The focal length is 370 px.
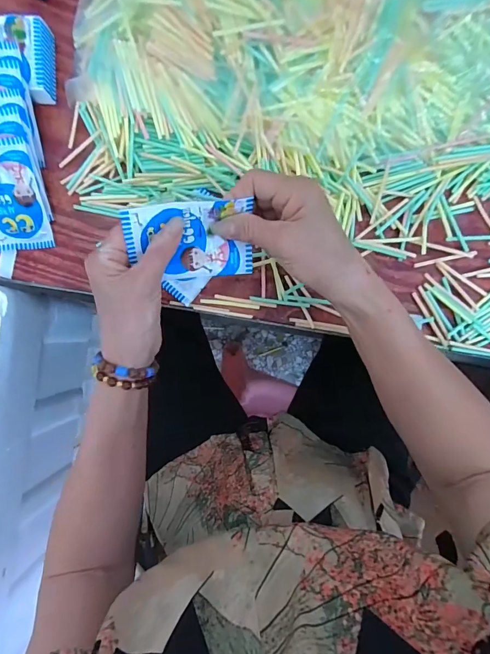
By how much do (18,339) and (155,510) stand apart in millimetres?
256

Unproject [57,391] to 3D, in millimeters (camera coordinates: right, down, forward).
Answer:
(-259, 90, 483)

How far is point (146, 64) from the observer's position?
34.9cm

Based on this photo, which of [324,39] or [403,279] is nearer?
[324,39]

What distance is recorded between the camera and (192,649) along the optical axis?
198 mm

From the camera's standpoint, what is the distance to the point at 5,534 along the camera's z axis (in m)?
0.420

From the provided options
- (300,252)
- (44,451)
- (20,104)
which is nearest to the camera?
(300,252)

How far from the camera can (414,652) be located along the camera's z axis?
0.183 meters

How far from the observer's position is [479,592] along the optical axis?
0.195 m

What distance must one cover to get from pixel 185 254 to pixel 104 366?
0.115 meters

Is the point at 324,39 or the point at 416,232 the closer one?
the point at 324,39

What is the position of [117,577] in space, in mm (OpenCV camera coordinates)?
(-114, 224, 306)

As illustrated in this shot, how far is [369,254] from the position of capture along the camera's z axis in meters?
0.390

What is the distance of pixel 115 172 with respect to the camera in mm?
388

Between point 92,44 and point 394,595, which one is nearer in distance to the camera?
point 394,595

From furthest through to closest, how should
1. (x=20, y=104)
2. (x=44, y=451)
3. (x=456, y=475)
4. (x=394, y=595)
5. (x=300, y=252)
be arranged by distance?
(x=44, y=451) > (x=20, y=104) > (x=456, y=475) > (x=300, y=252) > (x=394, y=595)

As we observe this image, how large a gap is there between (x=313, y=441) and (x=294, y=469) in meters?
0.073

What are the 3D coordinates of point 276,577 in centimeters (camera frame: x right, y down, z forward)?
(2.1, 17.3, 24.2)

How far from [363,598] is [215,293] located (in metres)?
0.289

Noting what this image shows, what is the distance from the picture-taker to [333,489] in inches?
14.88

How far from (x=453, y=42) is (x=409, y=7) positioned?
0.051m

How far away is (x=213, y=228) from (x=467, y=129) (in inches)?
10.33

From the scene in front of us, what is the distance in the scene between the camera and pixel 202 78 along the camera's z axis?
1.158 ft
